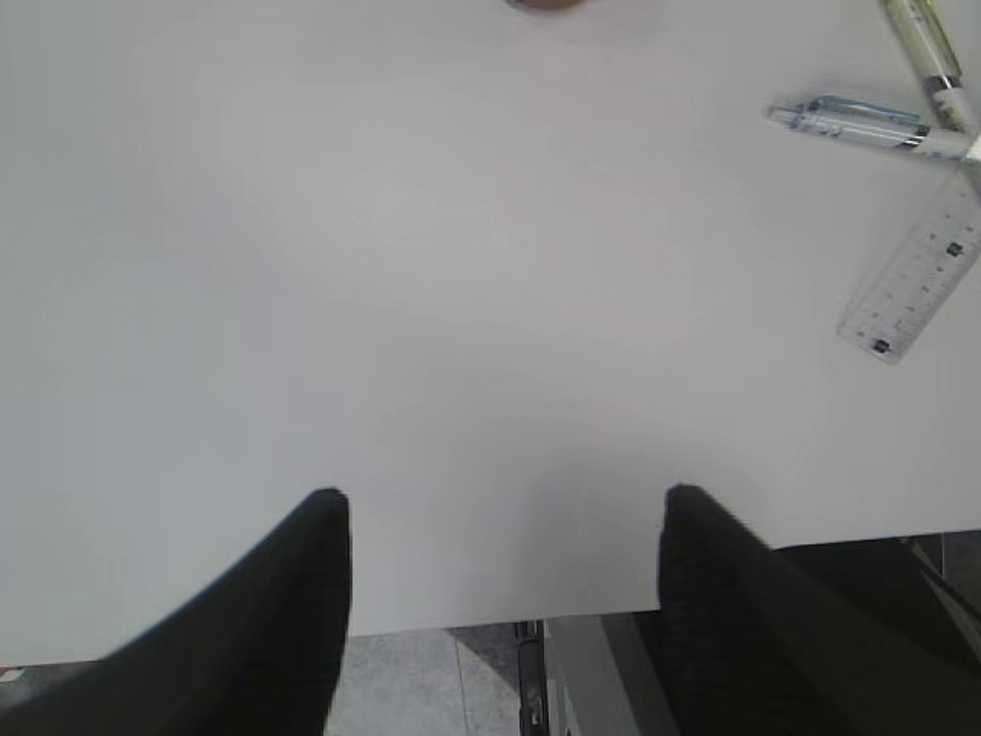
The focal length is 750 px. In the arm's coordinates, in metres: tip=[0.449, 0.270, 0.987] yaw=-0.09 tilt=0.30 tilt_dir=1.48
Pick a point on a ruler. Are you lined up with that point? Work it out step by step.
Ruler: at (883, 322)
Spot straight below the gripper: (498, 378)
Gap right in the image ~ 0.171 m
Gap up in the image ~ 0.028 m
Image right, in the arm's axes = (cos(yaw), sin(yaw)) = (cos(-0.09), sin(-0.09)) = (0.996, -0.090)
Image up, in the arm's axes = (-sin(yaw), cos(yaw)) = (0.090, 0.996)
Move = gap right * image right + gap up * image up = 0.171 * (0.996, -0.090) + 0.028 * (0.090, 0.996) = (0.173, 0.012) m
Target = tip + move = (0.449, 0.270) + (0.173, 0.012) = (0.622, 0.282) m
Length of the move = sqrt(0.173**2 + 0.012**2) = 0.173 m
Lined up (within 0.02 m)? 0.173 >= 0.02, so no
